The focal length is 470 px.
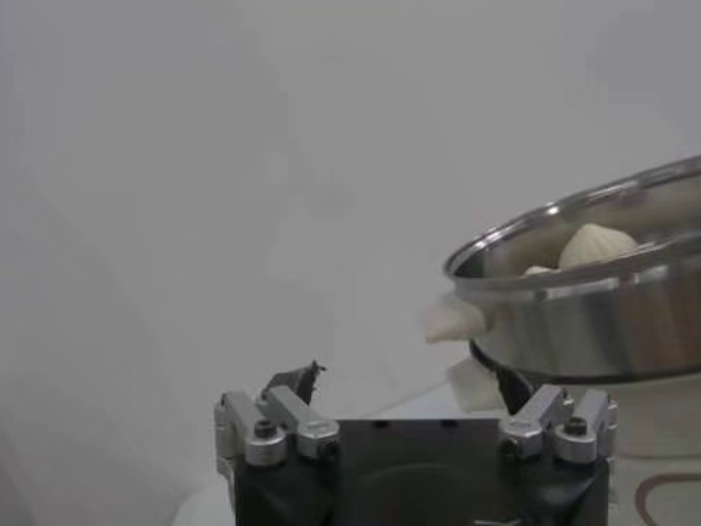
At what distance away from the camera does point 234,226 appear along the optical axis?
647mm

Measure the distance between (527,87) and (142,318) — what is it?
632 millimetres

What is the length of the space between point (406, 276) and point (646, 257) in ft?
1.46

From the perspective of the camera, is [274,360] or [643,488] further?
[274,360]

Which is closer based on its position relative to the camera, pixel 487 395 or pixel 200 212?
pixel 487 395

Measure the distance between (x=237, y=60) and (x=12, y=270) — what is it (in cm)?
39.2

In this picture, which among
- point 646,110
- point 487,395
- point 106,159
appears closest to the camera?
point 487,395

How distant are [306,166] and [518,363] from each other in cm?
42.3

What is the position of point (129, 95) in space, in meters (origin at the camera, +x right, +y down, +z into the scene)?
(-0.279, -0.212, 0.611)

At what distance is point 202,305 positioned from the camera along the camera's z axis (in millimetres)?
656

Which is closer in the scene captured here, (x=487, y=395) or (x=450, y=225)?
(x=487, y=395)

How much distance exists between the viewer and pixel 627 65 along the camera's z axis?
2.248 feet

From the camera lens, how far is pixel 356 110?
2.121 feet

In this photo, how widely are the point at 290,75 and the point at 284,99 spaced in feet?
0.11

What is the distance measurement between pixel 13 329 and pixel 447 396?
0.58m

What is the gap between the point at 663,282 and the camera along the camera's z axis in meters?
0.25

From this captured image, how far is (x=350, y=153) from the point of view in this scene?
0.65 metres

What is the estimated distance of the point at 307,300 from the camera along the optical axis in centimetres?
67.2

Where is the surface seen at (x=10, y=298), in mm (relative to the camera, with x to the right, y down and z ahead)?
(-433, 45, 625)

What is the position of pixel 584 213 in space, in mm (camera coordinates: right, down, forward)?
(239, -50, 462)

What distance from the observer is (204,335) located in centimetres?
66.2

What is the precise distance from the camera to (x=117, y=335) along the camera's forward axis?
0.65 meters

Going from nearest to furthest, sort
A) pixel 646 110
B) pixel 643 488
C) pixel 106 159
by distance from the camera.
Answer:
pixel 643 488 → pixel 106 159 → pixel 646 110
